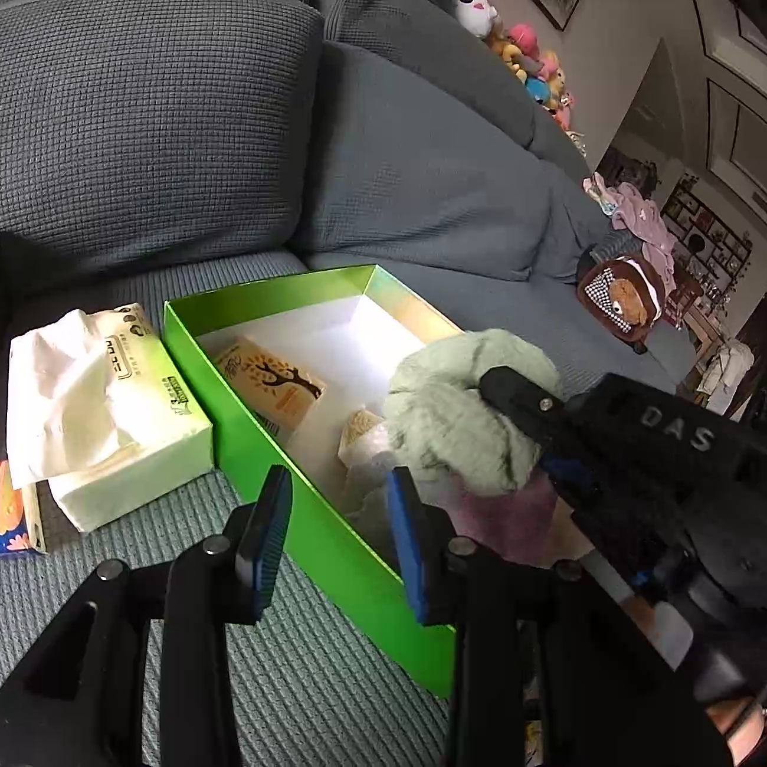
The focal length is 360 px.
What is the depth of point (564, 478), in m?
0.13
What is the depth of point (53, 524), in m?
0.15
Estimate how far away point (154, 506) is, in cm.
18.2
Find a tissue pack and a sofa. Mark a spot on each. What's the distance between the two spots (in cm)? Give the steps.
Tissue pack: at (274, 383), depth: about 25.4 cm
Sofa: at (168, 147), depth: about 25.6 cm
Offset across the image: about 25.1 cm
Depth offset = 25.6 - 25.4 = 0.2 cm
Distance = sqrt(offset across the image^2 + depth offset^2) = sqrt(25.1^2 + 0.2^2) = 25.1 cm
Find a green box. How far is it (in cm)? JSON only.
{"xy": [325, 540], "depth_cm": 15.1}
